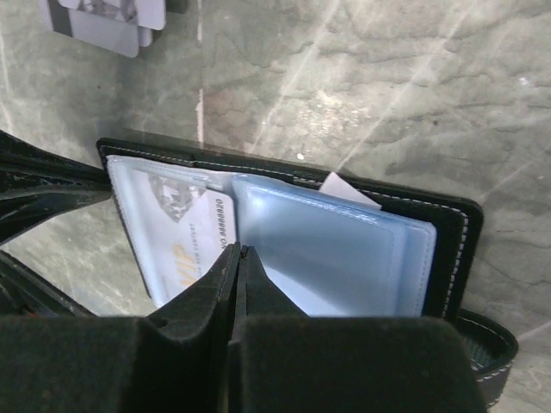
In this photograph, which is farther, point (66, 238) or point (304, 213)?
point (66, 238)

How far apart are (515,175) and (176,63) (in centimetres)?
11.4

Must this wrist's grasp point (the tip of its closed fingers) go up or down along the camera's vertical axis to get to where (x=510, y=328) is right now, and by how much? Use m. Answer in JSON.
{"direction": "down", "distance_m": 0.020}

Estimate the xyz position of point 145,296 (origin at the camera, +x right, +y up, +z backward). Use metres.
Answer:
(-0.086, -0.059, -0.240)

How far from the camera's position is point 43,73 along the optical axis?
18.1 cm

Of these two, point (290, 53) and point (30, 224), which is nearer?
point (290, 53)

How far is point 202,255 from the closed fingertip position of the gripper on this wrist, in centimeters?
3.0

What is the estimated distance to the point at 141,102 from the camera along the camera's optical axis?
0.15 metres

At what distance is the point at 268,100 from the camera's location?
124mm

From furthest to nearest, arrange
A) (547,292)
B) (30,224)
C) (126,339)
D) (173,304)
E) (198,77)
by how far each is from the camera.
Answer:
(30,224) > (198,77) > (547,292) > (173,304) > (126,339)

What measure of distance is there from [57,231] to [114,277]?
0.06 m

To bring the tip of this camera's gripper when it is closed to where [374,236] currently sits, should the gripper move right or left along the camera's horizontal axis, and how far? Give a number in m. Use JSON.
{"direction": "right", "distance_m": 0.045}

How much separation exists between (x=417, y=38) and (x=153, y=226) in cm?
13.7

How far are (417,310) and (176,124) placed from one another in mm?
113

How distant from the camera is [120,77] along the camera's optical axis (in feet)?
0.51

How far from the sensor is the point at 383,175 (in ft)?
0.38

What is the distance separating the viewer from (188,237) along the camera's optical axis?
16.9 cm

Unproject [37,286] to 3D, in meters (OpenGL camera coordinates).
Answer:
(-0.230, -0.078, -0.346)

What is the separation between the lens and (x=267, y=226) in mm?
143

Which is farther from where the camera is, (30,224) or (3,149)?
(30,224)

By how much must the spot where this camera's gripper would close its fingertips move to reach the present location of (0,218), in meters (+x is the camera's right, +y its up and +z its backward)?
(-0.102, 0.013, -0.002)

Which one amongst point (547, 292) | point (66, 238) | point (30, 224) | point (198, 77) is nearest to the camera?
point (547, 292)

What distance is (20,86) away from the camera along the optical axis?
197mm

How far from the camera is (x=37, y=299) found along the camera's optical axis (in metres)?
0.34

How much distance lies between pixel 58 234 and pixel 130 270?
0.252 feet

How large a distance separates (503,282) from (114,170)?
158mm

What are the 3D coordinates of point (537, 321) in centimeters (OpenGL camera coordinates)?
(7.8, -3.4, -11.5)
